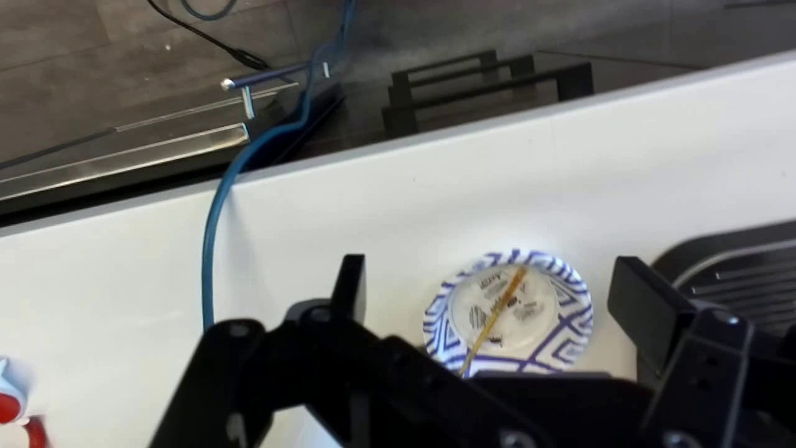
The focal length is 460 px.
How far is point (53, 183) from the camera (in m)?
0.448
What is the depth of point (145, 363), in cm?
44.9
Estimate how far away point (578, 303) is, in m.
0.398
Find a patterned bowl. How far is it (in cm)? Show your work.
Position in the image: (540, 333)
Edges: (424, 316), (591, 308)
Span in pixels = √((591 - 424)² + (316 - 308)²) = 167 px
Actual span ≈ 14.4 cm
Distance from the camera = focal length × actual span / span in pixels = 460 × 14.4 / 167 = 39.7 cm
